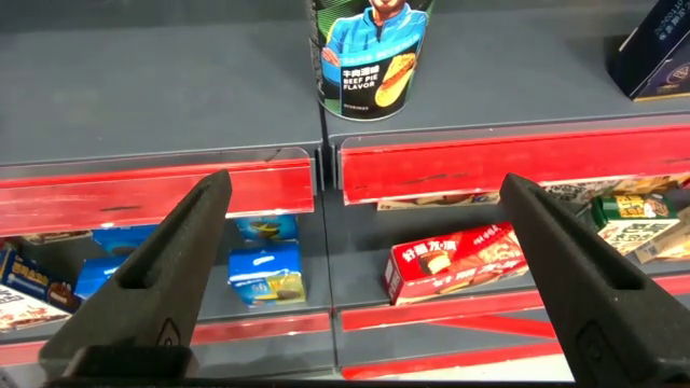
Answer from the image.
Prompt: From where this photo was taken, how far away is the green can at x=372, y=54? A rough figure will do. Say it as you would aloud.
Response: one hundred eighty-eight millimetres

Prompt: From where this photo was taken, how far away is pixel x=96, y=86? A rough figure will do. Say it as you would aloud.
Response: two hundred forty-eight millimetres

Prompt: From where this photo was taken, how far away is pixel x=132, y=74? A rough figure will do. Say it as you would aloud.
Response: two hundred fifty-four millimetres

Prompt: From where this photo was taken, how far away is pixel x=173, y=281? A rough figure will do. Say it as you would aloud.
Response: seventy-nine millimetres

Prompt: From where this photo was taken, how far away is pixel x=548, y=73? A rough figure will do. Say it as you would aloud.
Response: two hundred forty-seven millimetres

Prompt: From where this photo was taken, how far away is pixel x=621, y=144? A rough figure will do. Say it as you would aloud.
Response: two hundred thirty-eight millimetres

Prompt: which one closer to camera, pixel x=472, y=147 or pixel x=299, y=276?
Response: pixel x=472, y=147

